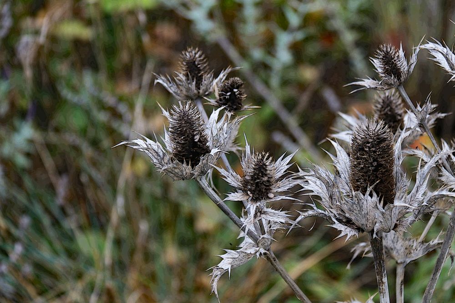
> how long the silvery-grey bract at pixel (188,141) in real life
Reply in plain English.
Looks like 2.6in.
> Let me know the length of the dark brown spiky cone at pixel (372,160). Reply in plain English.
around 1.6in
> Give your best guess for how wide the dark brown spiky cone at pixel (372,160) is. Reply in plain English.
Just about 0.8in.
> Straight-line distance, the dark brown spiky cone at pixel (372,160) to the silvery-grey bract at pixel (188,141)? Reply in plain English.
Straight line: 3.5in.
